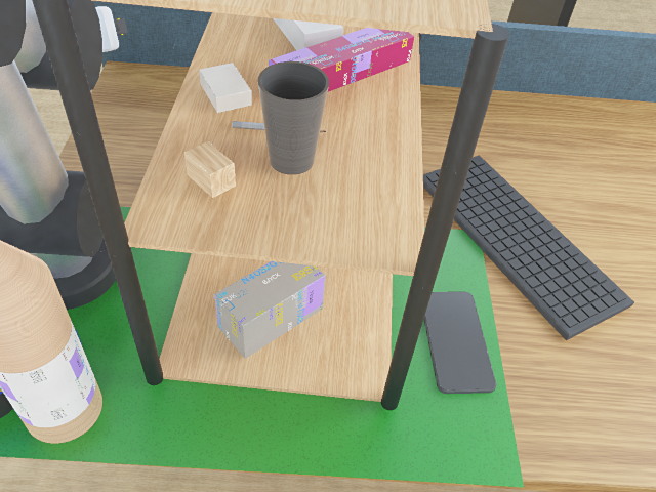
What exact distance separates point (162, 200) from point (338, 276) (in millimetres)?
337

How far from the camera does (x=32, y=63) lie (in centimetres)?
66.7

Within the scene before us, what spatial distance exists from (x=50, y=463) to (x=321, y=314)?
871mm

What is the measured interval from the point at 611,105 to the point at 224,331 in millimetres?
908

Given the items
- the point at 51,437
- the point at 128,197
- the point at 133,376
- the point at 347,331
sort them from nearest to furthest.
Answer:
1. the point at 51,437
2. the point at 133,376
3. the point at 347,331
4. the point at 128,197

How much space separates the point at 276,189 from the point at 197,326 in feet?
0.88

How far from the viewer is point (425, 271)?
22.70 inches

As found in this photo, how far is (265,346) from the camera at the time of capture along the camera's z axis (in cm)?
81.9

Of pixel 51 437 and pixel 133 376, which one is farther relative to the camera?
pixel 133 376

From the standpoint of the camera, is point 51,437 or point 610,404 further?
point 610,404

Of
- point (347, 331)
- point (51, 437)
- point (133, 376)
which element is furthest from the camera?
point (347, 331)

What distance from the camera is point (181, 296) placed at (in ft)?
2.84

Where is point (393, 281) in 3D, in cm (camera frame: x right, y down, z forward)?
(9.4, 5.1, 91.4)

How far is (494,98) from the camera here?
1.24 meters

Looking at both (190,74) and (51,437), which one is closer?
(51,437)

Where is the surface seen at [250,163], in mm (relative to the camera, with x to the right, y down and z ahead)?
(-84, -90, 683)

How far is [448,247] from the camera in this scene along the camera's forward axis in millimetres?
965

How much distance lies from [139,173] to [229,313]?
381 mm

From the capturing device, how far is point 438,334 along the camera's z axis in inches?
33.31

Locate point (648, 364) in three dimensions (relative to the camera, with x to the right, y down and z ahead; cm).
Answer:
(43.0, 15.9, 84.6)

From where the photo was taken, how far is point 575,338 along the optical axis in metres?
0.87

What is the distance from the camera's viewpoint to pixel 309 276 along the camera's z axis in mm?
808

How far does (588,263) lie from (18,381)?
770mm
